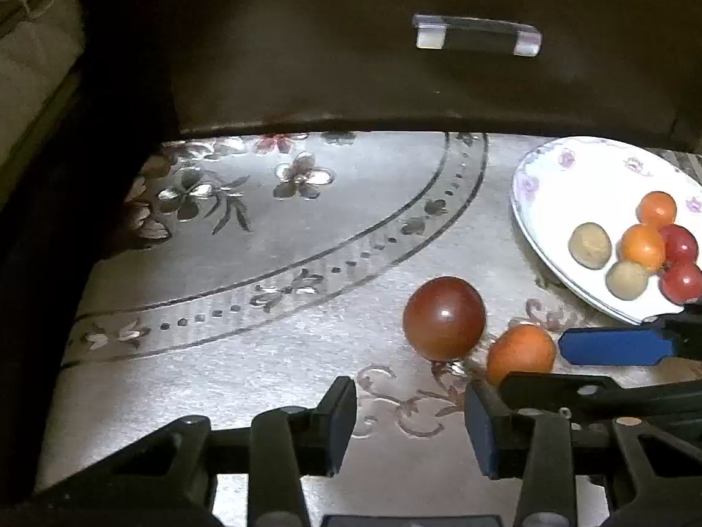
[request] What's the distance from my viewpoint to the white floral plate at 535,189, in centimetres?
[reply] The white floral plate at 535,189 sits about 29.7 cm away.
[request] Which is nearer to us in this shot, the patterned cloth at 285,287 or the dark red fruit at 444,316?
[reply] Closer: the dark red fruit
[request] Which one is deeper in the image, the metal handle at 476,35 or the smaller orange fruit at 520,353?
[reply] It's the metal handle.
